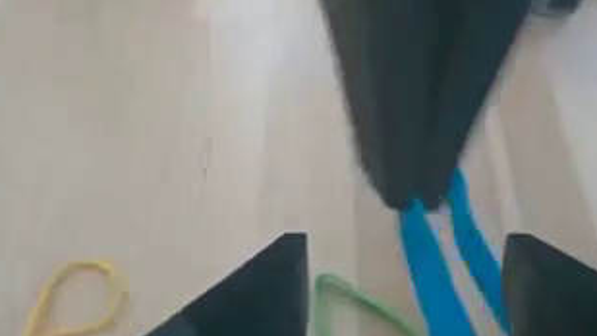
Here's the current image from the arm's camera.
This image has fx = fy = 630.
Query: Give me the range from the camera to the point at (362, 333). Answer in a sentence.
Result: The z-distance from the camera to the point at (362, 333) is 26.6cm.
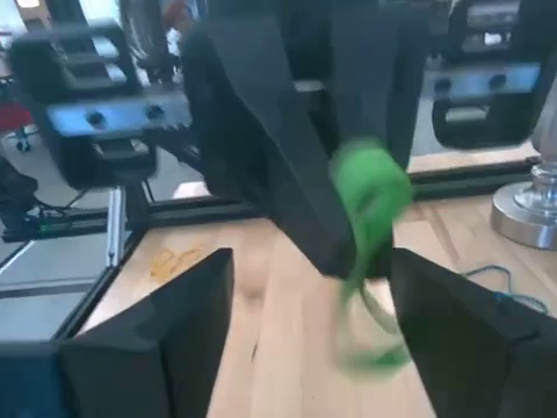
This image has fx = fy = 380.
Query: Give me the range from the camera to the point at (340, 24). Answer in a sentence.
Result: The z-distance from the camera to the point at (340, 24) is 10.6cm.
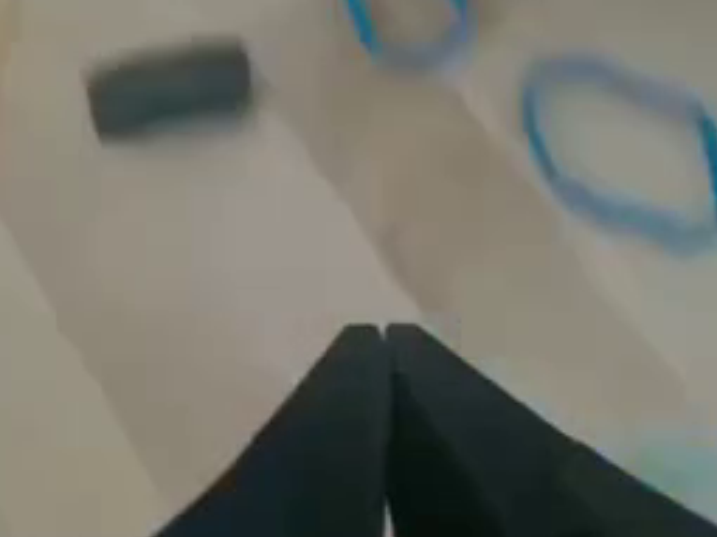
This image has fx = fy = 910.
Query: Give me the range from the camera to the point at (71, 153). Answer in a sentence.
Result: The z-distance from the camera to the point at (71, 153) is 29.0cm.
